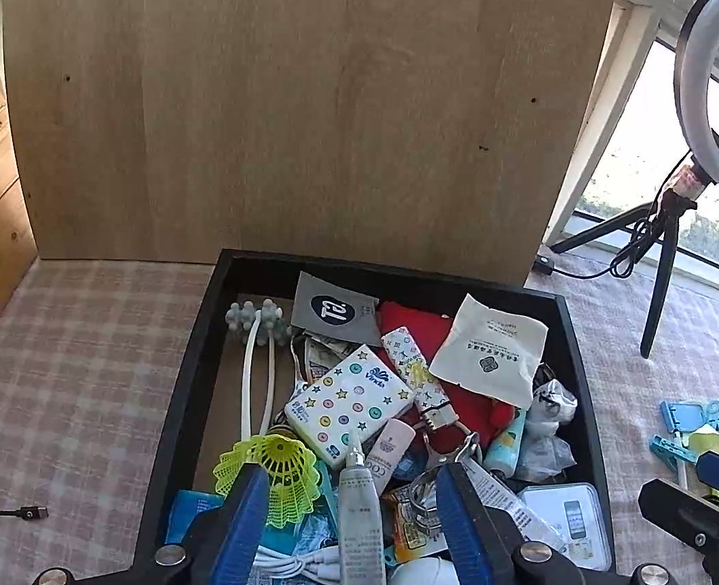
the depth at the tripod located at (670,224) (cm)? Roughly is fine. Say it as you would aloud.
Thirty-six centimetres.

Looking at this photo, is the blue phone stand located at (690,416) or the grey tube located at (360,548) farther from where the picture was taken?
The blue phone stand.

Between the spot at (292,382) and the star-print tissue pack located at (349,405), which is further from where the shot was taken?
The spot at (292,382).

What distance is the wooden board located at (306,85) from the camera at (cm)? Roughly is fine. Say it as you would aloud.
Thirty-one centimetres.

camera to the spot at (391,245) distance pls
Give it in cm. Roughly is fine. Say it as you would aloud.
Thirty-nine centimetres.

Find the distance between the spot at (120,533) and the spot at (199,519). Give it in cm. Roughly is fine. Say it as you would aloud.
Twenty-two centimetres.

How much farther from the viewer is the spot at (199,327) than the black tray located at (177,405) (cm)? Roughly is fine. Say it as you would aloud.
Four centimetres.

